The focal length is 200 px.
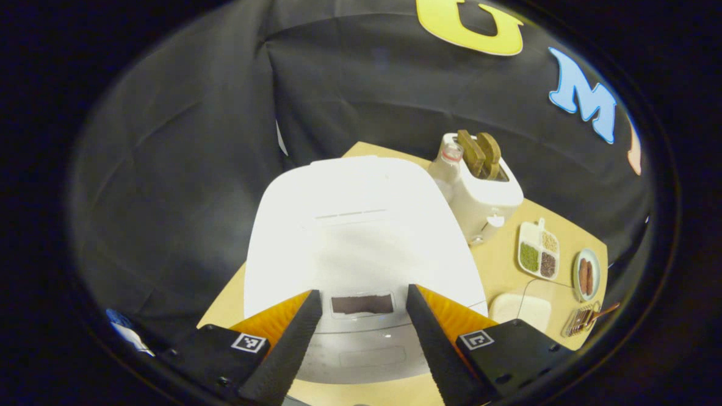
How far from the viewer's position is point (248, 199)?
739 millimetres

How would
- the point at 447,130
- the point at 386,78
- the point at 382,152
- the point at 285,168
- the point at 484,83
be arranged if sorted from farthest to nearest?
the point at 285,168 > the point at 382,152 > the point at 447,130 > the point at 386,78 > the point at 484,83

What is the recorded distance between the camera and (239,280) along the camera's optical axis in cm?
39.6

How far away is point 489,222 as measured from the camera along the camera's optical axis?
313 mm

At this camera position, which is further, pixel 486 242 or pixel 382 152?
pixel 382 152

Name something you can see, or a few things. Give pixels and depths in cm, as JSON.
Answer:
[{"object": "cooker", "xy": [361, 231], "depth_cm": 23.3}]

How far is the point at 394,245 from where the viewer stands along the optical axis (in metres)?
0.216

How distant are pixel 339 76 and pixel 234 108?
0.388 metres

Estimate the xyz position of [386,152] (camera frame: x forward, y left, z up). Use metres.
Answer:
(0.636, -0.087, 0.197)

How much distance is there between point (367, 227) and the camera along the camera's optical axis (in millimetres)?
236

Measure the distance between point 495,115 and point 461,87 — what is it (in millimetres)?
141

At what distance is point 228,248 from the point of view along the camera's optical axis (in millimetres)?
718

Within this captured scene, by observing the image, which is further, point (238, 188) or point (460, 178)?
point (238, 188)

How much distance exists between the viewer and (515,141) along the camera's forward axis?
44.8 centimetres

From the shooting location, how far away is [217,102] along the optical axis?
1.426 ft

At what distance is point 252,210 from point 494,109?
40.01 inches

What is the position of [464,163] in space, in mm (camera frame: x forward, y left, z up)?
(336, -203, 89)

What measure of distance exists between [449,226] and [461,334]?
0.168 m
